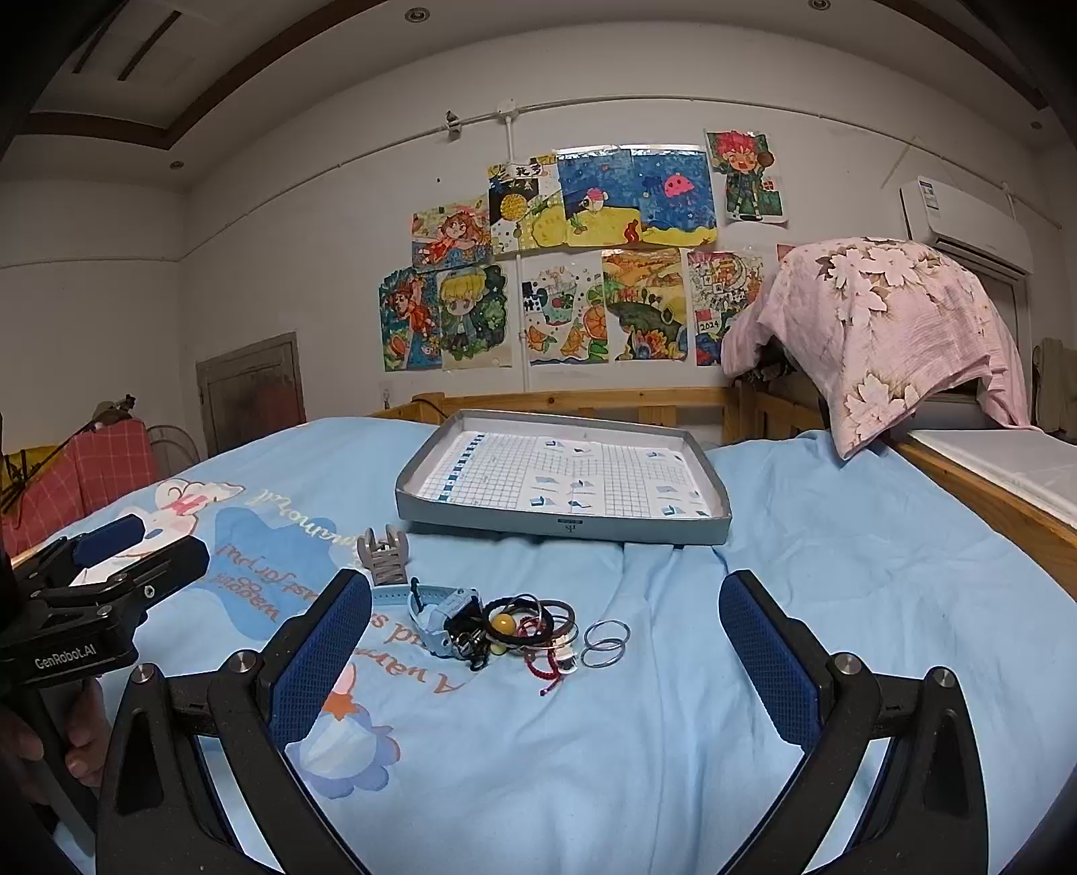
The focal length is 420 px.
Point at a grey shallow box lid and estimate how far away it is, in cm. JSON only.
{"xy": [645, 530], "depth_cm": 38.3}
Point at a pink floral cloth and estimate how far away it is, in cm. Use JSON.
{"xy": [888, 323], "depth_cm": 41.0}
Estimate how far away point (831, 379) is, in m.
0.497
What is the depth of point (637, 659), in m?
0.228
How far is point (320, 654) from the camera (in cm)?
7.3
